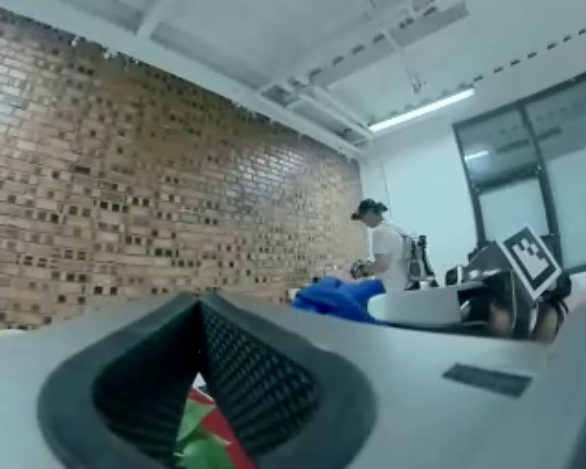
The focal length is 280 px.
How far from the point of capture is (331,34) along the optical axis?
2.303 metres

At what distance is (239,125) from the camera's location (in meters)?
2.493

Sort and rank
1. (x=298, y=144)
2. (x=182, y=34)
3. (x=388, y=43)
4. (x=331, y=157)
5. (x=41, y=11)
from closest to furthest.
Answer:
(x=41, y=11)
(x=182, y=34)
(x=388, y=43)
(x=298, y=144)
(x=331, y=157)

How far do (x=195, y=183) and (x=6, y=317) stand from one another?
1555 millimetres

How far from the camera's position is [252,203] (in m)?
2.555

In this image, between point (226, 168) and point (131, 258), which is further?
point (226, 168)

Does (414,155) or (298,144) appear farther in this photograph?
(414,155)

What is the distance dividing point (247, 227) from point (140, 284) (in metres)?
1.074

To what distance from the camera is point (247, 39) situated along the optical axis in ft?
7.188

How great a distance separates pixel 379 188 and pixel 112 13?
431.5cm

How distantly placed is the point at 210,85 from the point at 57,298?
2124mm

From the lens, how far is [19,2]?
0.801m

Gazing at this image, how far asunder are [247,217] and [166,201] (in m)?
0.820

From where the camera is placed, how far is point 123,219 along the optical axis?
1560mm

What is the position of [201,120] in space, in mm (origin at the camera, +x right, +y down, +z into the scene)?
(-745, -944, 2106)

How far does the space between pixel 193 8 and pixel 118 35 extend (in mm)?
695

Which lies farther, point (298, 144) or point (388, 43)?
point (298, 144)

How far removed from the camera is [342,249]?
3.895 m

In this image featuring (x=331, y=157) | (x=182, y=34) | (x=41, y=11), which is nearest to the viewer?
(x=41, y=11)

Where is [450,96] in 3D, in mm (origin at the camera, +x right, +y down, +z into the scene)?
(1945, -1448, 2997)

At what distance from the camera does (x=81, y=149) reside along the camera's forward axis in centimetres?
131.3

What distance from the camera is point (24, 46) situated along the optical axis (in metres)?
0.916

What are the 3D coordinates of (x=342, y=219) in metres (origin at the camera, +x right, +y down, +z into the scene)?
(0.675, -0.189, 3.981)
